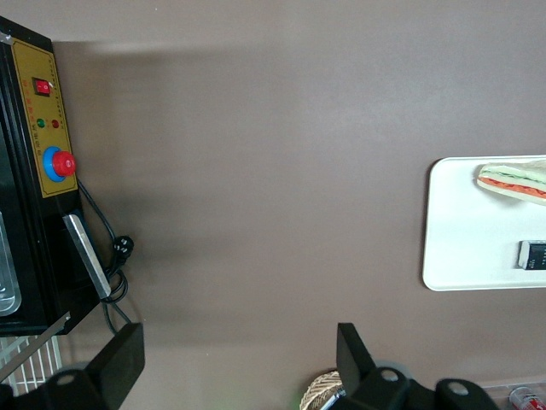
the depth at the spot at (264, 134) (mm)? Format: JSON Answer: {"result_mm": 567}
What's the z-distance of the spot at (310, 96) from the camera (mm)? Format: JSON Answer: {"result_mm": 554}
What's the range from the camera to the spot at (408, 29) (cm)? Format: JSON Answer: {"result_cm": 53.1}
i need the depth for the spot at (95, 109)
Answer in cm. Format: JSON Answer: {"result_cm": 55.2}
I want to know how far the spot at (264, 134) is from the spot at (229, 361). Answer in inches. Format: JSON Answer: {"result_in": 17.7}
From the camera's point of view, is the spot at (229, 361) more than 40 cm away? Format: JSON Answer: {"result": true}
